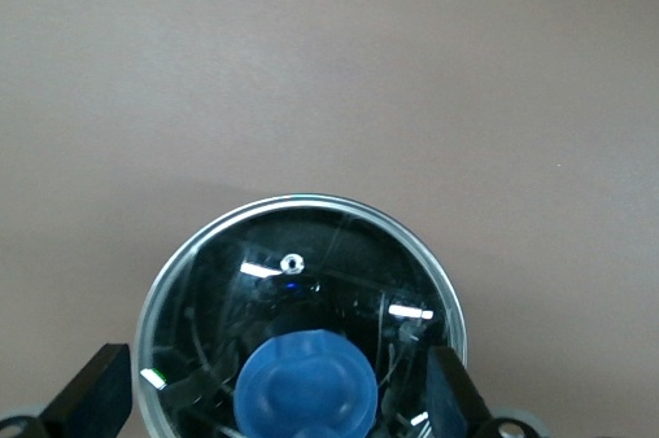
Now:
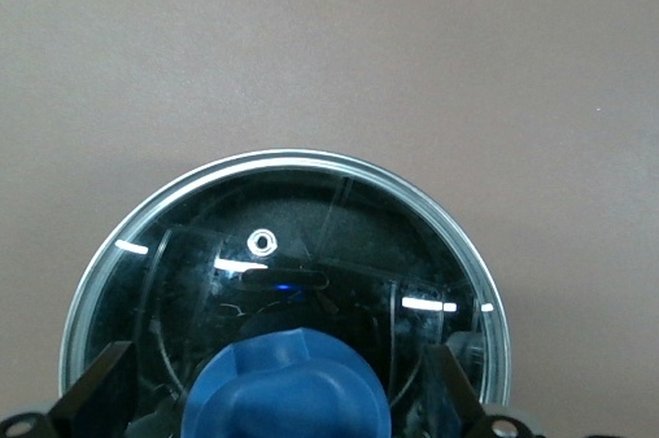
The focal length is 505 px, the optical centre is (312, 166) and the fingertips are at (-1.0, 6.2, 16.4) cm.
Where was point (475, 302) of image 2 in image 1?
[444, 313]
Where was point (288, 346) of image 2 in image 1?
[312, 341]
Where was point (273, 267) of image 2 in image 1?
[297, 279]
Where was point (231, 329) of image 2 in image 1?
[264, 323]
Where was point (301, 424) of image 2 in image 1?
[315, 395]
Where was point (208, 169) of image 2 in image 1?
[251, 206]
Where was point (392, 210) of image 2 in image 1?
[388, 244]
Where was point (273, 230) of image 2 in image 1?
[300, 254]
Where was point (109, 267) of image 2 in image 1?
[177, 271]
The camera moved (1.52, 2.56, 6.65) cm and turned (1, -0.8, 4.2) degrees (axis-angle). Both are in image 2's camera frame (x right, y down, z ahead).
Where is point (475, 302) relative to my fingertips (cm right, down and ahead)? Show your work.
Same point in image 1: (444, 313)
Lens distortion: small
Without the rotation = (444, 313) rotated by (-1, 0.8, -4.2) degrees = (463, 313)
Disparity in x = 463 − 475 = -12 px
Pixels from centre = 463 − 312 = 151 px
Depth = (focal length × move right − pixels from centre × move ahead) / disparity = (505 × 1.52 − 151 × 6.65) / (-12) = (767.6 − 1004.15) / (-12) = -236.55 / (-12) = 19.7 cm
Right of the camera = (x − centre x) × depth / focal length = (475 − 312) × 19.7 / 505 = 6.4 cm
Down from the camera = (y − centre y) × depth / focal length = (302 − 166) × 19.7 / 505 = 5.3 cm
Offset = (right, down, depth) − fingertips = (6.4, 5.3, 19.7) − (-1.0, 6.2, 16.4) = (7.4, -0.9, 3.3) cm
Would closing now pinch that exact spot? no
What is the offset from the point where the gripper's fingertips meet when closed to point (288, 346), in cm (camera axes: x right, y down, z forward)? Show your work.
Same point in image 1: (312, 341)
Lens distortion: small
Without the rotation = (312, 341) rotated by (-1, 0.8, -4.2) degrees = (332, 350)
Disparity in x = 332 − 288 = 44 px
Pixels from centre = 332 − 312 = 20 px
Depth = (focal length × move right − pixels from centre × move ahead) / disparity = (505 × 1.52 − 20 × 6.65) / 44 = (767.6 − 133) / 44 = 634.6 / 44 = 14.4 cm
Right of the camera = (x − centre x) × depth / focal length = (288 − 312) × 14.4 / 505 = -0.7 cm
Down from the camera = (y − centre y) × depth / focal length = (346 − 166) × 14.4 / 505 = 5.1 cm
Offset = (right, down, depth) − fingertips = (-0.7, 5.1, 14.4) − (-1.0, 6.2, 16.4) = (0.3, -1.1, -2.0) cm
Would closing now pinch that exact spot? maybe
